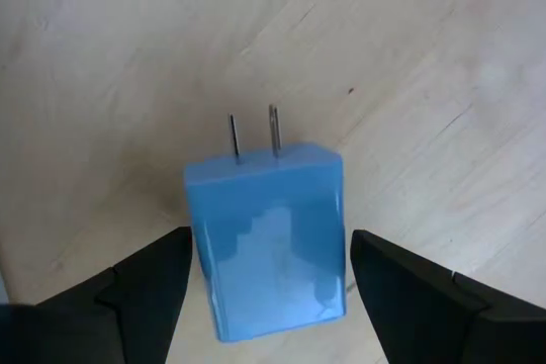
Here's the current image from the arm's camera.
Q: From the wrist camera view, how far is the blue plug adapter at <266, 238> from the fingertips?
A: Approx. 16 millimetres
